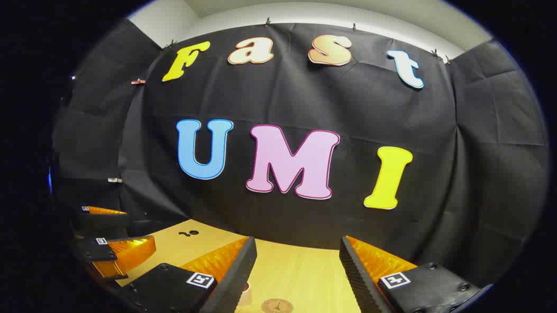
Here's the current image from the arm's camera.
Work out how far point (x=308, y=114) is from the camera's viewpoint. 66.0cm
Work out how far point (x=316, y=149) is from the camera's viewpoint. 66.3cm
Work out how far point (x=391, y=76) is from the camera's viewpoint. 56.6cm
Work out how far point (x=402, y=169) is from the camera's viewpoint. 57.6cm
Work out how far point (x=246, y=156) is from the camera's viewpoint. 73.3cm
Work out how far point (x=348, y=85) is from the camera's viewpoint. 61.6cm
